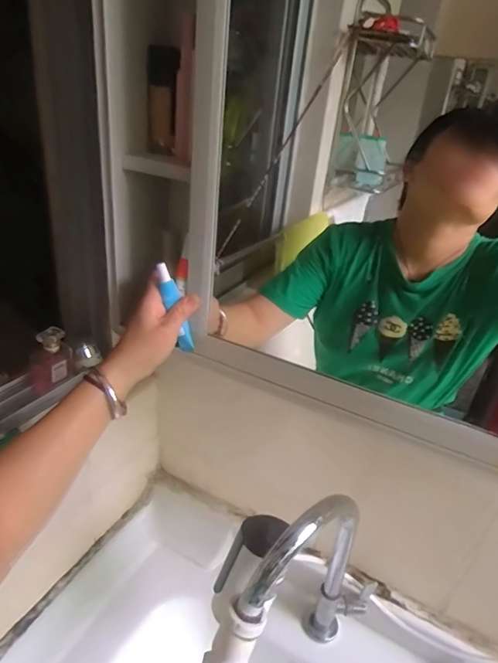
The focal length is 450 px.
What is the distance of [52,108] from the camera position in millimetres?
645

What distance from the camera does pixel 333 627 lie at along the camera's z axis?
27.47 inches

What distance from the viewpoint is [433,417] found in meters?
0.435

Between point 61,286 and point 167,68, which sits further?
point 61,286

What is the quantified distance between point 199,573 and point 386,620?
0.303 meters

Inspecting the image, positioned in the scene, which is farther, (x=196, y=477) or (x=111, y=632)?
(x=196, y=477)

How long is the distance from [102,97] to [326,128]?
2.778 ft

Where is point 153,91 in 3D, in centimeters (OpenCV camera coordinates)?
(-10.7, -26.8, 50.1)

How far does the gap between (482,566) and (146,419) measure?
0.548 m

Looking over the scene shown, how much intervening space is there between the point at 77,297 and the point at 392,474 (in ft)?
2.137

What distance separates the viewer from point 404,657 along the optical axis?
668mm

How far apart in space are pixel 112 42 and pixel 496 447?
0.534 meters

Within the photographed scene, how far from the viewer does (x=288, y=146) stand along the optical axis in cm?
113.0

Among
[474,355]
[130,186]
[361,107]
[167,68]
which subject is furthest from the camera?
[361,107]

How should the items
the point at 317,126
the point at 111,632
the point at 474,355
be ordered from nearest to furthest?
the point at 111,632, the point at 474,355, the point at 317,126

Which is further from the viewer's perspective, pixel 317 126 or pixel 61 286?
pixel 317 126

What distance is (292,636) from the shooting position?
2.305 feet

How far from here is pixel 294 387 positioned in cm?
49.8

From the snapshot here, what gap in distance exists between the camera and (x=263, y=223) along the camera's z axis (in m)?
1.216

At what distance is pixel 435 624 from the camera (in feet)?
2.171

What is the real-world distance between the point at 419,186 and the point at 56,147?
1.943ft

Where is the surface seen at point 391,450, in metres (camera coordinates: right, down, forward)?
(0.207, 0.172, 0.650)

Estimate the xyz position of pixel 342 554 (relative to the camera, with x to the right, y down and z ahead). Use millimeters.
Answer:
(125, 297, 598)
